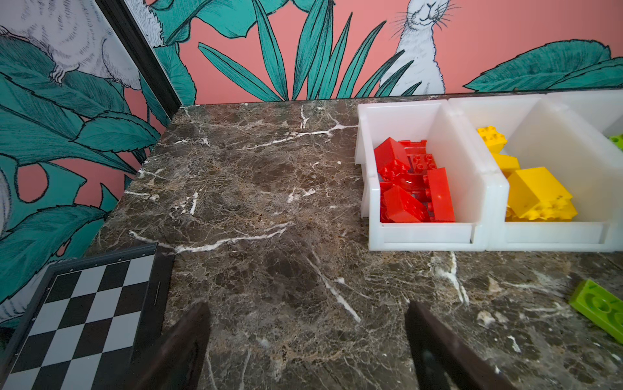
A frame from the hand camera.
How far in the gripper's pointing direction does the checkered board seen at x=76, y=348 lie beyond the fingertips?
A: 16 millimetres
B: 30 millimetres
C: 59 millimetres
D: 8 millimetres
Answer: C
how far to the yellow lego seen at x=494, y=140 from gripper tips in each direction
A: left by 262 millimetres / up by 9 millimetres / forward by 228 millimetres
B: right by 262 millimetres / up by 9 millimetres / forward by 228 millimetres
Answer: B
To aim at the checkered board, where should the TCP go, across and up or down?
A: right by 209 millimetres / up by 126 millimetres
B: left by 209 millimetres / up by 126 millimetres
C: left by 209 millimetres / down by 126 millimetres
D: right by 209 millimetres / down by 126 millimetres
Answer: C
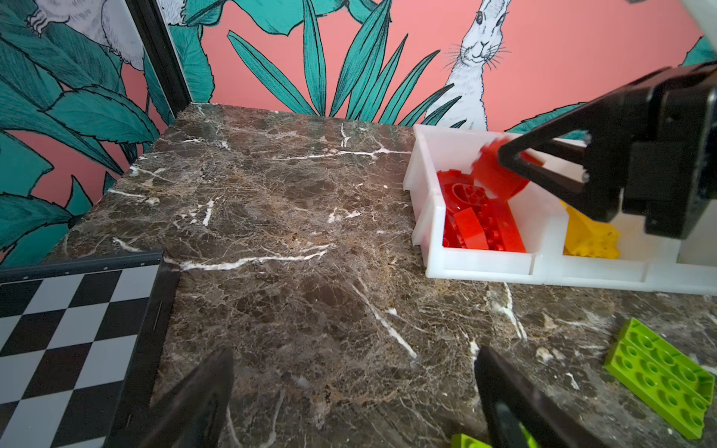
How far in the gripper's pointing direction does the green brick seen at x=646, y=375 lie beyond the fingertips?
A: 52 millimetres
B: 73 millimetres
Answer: B
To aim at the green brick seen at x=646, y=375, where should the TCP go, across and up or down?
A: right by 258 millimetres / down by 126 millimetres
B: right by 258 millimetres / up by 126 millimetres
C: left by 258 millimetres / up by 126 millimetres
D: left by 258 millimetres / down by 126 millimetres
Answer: A
